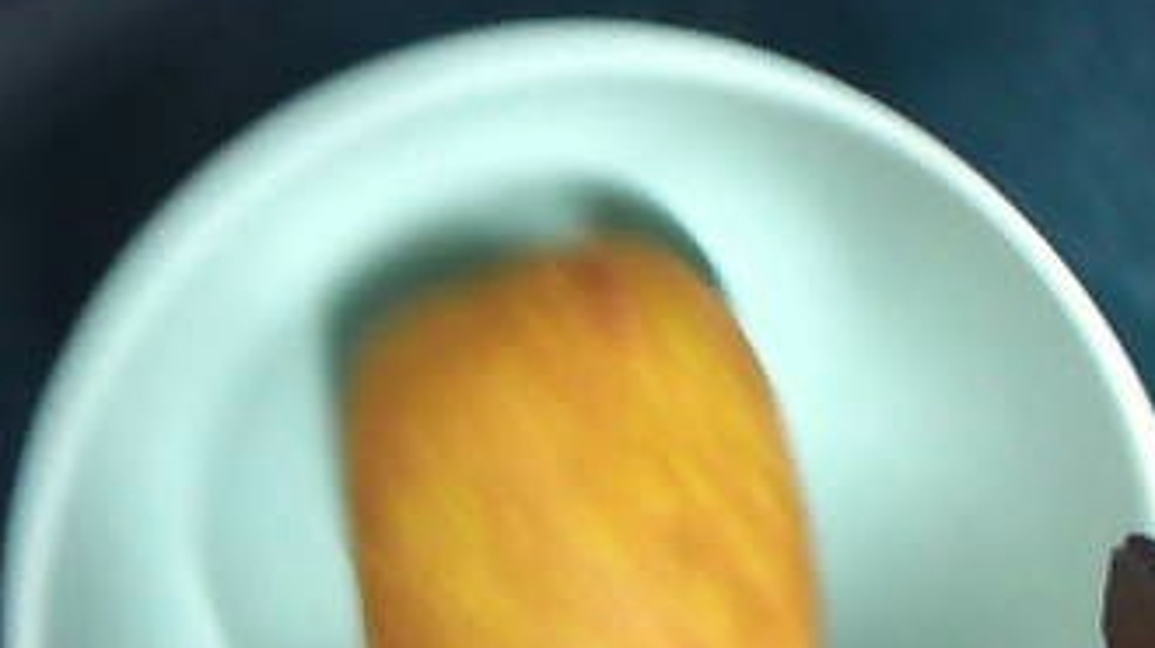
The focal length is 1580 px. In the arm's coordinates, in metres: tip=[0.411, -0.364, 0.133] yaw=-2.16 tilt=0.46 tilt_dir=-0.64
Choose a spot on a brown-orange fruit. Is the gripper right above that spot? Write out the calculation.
Brown-orange fruit: pixel (582, 558)
Spot straight below the gripper: (524, 521)
Offset right in the picture ≈ 0.006 m
Offset up in the picture ≈ -0.004 m
Picture right, in the arm's axes = (cos(yaw), sin(yaw)) = (cos(-2.16), sin(-2.16)) = (-0.556, -0.831)
Picture up, in the arm's axes = (-sin(yaw), cos(yaw)) = (0.831, -0.556)
Move = offset right * picture right + offset up * picture up = 0.006 * (-0.556, -0.831) + (-0.004) * (0.831, -0.556) = (-0.007, -0.003) m
New position = tip + move = (0.411, -0.364) + (-0.007, -0.003) = (0.404, -0.367) m
Length of the move = sqrt((-0.007)^2 + (-0.003)^2) = 0.008 m
Lined up (within 0.02 m)? 0.008 < 0.02, so yes
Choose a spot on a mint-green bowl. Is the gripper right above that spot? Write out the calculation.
Mint-green bowl: pixel (971, 334)
Spot straight below the gripper: (524, 521)
Offset right in the picture ≈ 0.052 m
Offset up in the picture ≈ 0.021 m
Picture right, in the arm's axes = (cos(yaw), sin(yaw)) = (cos(-2.16), sin(-2.16)) = (-0.556, -0.831)
Picture up, in the arm's axes = (-sin(yaw), cos(yaw)) = (0.831, -0.556)
Move = offset right * picture right + offset up * picture up = 0.052 * (-0.556, -0.831) + 0.021 * (0.831, -0.556) = (-0.011, -0.055) m
New position = tip + move = (0.411, -0.364) + (-0.011, -0.055) = (0.400, -0.419) m
Length of the move = sqrt((-0.011)^2 + (-0.055)^2) = 0.056 m
Lined up (within 0.02 m)? 0.056 >= 0.02, so no
